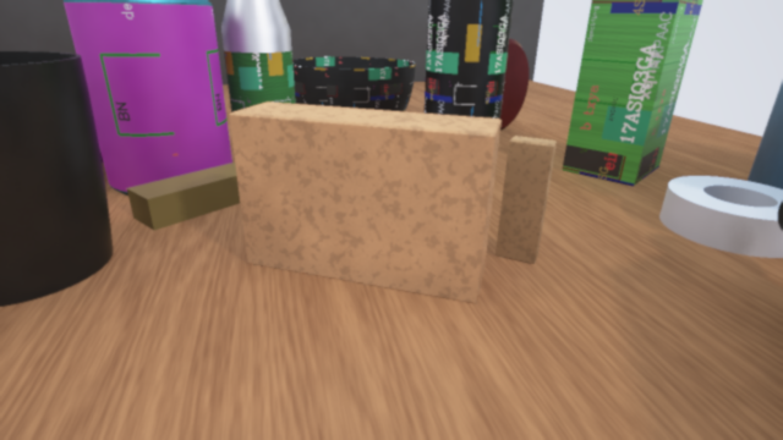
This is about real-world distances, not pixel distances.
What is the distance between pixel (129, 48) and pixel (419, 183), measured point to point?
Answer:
17.7 centimetres
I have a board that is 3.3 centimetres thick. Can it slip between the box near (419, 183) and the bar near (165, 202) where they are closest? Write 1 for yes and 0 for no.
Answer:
1
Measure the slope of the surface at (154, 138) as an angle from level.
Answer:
90 deg
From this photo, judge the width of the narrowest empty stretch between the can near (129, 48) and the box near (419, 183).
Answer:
8.3 centimetres
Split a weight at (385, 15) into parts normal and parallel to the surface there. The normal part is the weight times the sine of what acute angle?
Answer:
0 deg
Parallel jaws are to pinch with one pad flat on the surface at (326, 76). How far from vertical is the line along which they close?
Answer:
88 deg
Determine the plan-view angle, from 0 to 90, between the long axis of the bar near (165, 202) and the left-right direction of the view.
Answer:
50 deg
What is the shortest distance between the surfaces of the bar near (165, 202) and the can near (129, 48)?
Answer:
0.5 centimetres
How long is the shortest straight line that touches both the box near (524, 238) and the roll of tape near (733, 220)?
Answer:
8.6 centimetres
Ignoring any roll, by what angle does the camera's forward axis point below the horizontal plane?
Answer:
24 deg
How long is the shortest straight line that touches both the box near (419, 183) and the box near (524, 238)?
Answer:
1.5 centimetres
